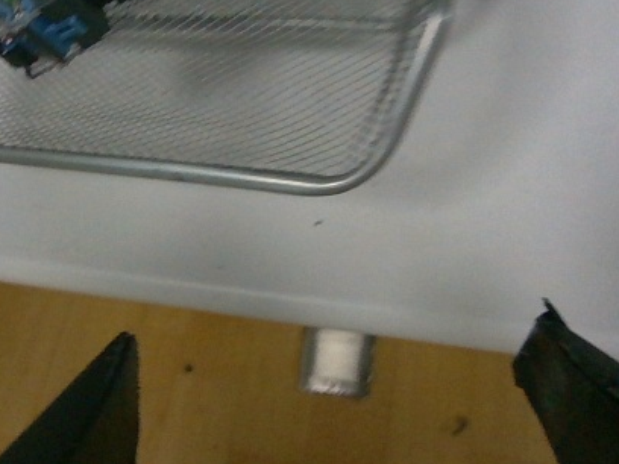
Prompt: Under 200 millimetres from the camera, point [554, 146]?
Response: no

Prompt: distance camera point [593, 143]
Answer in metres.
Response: I'd say 0.280 metres.

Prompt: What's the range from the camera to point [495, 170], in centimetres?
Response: 28.1 centimetres or so.

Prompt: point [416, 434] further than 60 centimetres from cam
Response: yes

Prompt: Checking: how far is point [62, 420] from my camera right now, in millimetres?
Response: 77 millimetres.

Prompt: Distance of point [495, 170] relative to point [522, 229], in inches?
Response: My estimate is 1.2 inches.

